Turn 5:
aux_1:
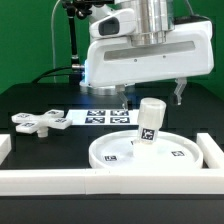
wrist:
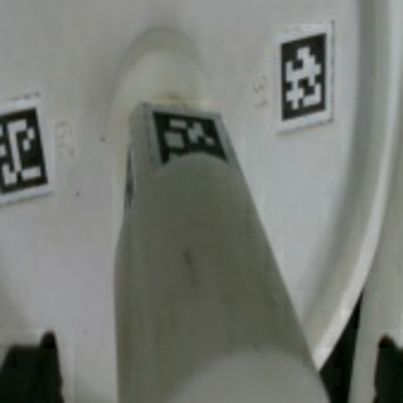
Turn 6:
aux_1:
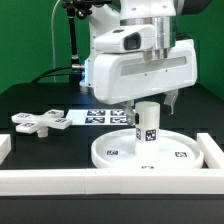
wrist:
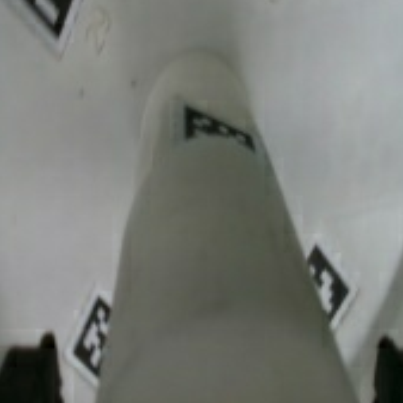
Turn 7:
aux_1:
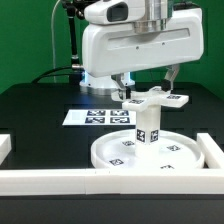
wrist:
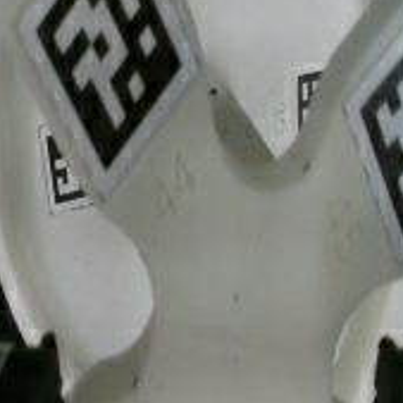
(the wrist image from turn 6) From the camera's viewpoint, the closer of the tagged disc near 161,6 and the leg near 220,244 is the leg.
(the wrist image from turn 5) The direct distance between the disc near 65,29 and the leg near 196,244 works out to 96 mm.
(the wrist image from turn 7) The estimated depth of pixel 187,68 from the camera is 80 mm.
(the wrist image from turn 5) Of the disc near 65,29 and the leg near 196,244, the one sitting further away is the disc.
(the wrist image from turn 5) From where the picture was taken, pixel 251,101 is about 166 mm away.
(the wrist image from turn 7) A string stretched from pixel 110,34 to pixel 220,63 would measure 112 mm.
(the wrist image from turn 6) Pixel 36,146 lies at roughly 136 mm from the camera.
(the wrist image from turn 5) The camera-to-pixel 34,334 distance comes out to 174 mm.
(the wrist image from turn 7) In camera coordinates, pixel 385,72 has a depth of 81 mm.
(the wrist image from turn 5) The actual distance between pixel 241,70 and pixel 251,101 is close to 9 mm.
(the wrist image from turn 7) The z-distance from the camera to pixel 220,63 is 184 mm.
